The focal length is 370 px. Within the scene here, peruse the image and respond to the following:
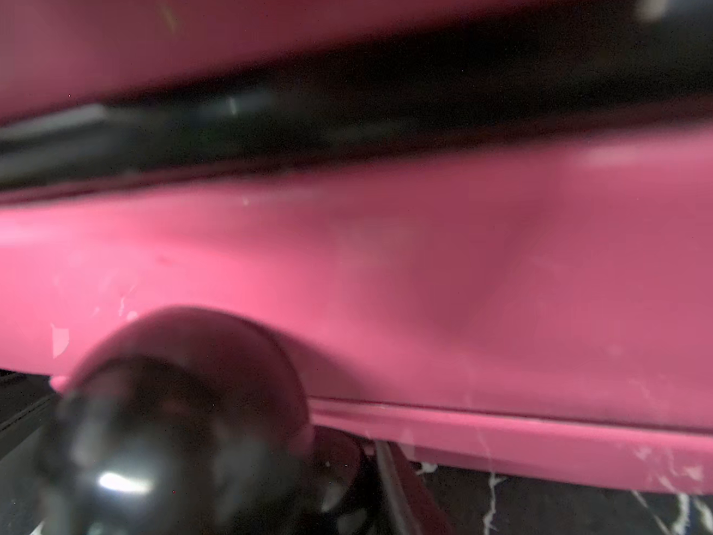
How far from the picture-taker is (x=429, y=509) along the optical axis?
0.076m

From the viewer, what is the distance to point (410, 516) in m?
0.071

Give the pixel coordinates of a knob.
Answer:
(169,446)

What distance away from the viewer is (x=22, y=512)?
13.4 cm

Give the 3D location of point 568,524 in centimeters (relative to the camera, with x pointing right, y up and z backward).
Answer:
(5.6, -6.5, -11.0)

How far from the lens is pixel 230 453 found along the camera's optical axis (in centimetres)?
4.7

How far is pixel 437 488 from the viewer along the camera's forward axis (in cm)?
11.9

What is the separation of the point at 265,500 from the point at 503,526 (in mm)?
90

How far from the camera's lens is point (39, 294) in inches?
2.28

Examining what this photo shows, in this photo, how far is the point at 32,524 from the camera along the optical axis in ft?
0.431

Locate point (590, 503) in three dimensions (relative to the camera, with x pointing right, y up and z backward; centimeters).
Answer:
(6.3, -6.0, -11.2)

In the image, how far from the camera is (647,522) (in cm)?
10.8
